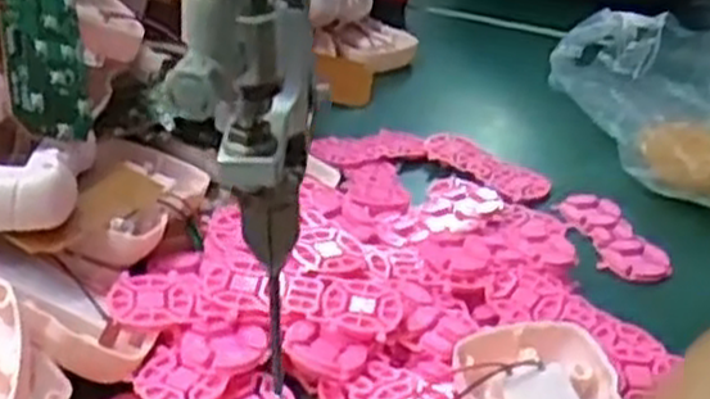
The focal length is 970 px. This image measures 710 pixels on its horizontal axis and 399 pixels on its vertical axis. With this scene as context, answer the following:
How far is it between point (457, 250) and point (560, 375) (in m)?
0.09

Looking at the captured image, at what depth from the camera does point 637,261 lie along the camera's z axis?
18.21 inches

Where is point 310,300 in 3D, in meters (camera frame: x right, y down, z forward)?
(-0.017, 0.039, 0.372)

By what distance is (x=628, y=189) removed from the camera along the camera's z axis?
53.0 cm

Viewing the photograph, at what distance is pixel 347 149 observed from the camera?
20.25 inches

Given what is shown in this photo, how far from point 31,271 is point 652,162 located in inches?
12.77

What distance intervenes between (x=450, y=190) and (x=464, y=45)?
0.25 meters

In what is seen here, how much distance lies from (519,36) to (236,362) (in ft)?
1.55

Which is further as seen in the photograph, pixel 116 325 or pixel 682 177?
pixel 682 177

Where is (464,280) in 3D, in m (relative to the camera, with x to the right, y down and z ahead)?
(0.046, 0.034, 0.409)

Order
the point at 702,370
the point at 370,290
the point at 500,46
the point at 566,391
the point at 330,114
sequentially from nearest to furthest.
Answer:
the point at 702,370
the point at 566,391
the point at 370,290
the point at 330,114
the point at 500,46

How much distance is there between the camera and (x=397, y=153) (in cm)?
53.5

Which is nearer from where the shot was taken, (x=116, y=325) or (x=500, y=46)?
(x=116, y=325)

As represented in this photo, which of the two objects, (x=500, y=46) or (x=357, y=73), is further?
(x=500, y=46)

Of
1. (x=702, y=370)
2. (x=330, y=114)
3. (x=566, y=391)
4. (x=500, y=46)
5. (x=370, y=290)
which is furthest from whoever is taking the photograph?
(x=500, y=46)

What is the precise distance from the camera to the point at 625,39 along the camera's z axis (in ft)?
1.60

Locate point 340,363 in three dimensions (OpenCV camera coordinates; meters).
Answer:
(-0.005, 0.060, 0.356)

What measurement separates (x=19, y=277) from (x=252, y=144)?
0.643ft

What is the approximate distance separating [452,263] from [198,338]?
0.12 meters

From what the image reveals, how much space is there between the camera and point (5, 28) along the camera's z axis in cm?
36.5

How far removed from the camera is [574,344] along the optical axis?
354 mm

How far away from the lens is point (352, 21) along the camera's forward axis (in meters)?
0.65

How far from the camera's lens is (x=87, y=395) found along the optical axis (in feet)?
1.16
